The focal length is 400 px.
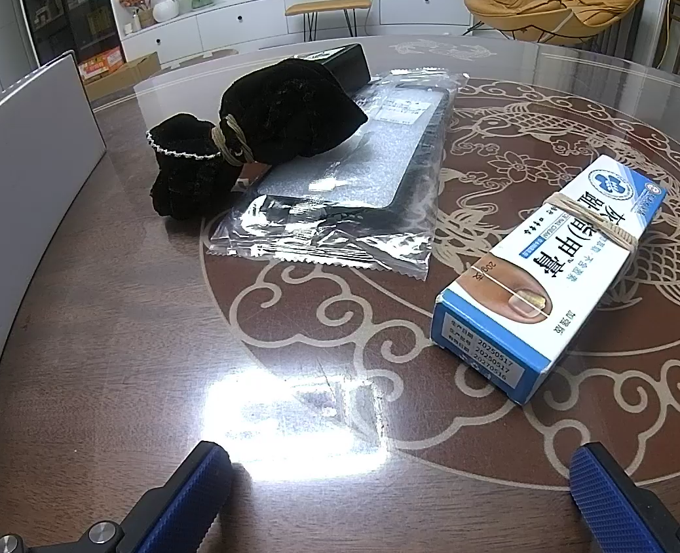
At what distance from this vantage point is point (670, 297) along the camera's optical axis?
13.7cm

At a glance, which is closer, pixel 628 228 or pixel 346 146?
pixel 628 228

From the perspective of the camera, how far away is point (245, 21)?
234.1 centimetres

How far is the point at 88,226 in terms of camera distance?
0.23m

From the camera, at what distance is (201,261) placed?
0.599 feet

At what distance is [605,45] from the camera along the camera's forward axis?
179.9 centimetres

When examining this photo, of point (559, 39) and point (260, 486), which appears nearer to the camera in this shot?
point (260, 486)

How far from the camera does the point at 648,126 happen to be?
263mm

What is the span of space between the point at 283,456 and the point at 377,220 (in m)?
0.10

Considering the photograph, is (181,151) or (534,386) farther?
(181,151)

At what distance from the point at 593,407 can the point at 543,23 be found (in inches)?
78.49

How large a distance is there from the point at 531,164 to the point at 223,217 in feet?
0.58

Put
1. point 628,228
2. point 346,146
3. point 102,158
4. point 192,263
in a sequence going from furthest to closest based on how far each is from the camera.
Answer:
1. point 102,158
2. point 346,146
3. point 192,263
4. point 628,228

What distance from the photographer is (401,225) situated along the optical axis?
0.578 feet

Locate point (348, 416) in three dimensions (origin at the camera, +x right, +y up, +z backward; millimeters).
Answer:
(2, -44, -122)

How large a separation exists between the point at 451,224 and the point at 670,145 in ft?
0.79

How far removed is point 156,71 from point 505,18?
2.28 m

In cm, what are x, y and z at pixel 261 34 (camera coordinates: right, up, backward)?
(-59.9, 168.8, -240.9)

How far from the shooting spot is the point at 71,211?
9.80 inches

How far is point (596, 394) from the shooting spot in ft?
0.37

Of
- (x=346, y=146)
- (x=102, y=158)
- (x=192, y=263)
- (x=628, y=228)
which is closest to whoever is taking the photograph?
(x=628, y=228)

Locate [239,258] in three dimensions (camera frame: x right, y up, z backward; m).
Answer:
(-0.046, 0.009, -0.180)

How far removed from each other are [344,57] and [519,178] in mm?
146
